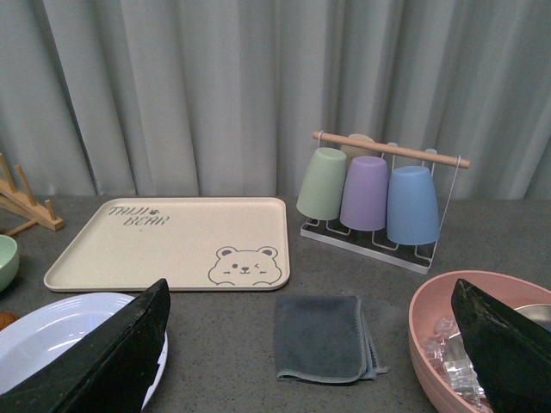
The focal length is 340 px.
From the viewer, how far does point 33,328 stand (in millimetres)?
412

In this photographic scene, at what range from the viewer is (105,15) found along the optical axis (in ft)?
1.982

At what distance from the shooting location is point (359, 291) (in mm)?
518

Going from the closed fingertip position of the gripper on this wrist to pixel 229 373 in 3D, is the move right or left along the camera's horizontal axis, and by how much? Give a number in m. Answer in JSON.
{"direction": "left", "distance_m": 0.062}

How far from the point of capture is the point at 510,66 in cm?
63.7

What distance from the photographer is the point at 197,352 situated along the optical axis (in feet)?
1.387

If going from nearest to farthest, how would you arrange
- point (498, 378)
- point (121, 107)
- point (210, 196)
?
point (498, 378) → point (121, 107) → point (210, 196)

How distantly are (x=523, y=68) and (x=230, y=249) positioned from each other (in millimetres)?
655

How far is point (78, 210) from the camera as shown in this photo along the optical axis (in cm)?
72.4

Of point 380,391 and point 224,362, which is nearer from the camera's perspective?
point 380,391

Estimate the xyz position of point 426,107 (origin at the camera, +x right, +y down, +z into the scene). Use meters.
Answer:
(0.299, -0.205, 0.679)

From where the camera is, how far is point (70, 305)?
0.442 m

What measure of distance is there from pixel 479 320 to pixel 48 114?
0.803 meters

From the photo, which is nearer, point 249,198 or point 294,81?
point 294,81

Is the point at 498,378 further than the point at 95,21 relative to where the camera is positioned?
No

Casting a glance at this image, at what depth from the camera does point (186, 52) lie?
2.063 feet

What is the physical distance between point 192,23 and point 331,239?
45.8 cm

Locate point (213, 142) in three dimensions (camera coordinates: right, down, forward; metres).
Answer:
(-0.129, -0.142, 0.713)

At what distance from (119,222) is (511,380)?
0.710m

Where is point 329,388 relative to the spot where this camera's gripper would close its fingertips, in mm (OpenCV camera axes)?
(52, 177, 281)

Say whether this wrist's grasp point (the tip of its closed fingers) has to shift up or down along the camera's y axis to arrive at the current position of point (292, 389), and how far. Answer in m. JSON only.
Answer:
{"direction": "down", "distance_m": 0.177}

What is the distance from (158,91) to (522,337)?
2.236ft

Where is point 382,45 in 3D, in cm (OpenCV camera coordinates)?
(19.5, -30.4, 62.5)

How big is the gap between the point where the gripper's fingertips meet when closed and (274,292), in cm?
42.8

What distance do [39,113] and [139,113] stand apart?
0.194 m

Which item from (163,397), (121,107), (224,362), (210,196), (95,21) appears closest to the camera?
(163,397)

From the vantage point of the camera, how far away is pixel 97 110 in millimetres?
663
